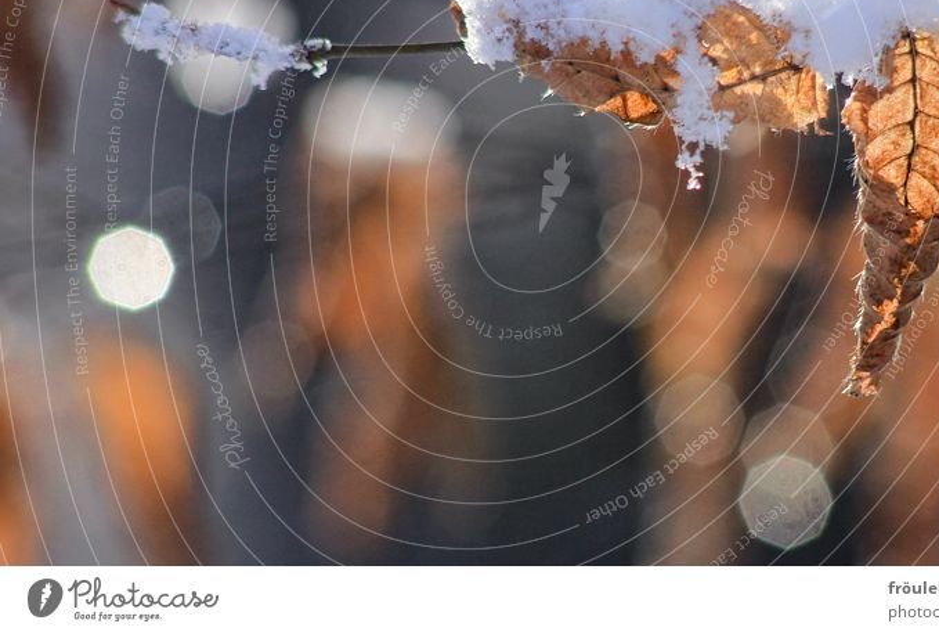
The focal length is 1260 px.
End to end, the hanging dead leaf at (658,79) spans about 2.4 inches.
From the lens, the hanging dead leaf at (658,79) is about 8.0 inches away.
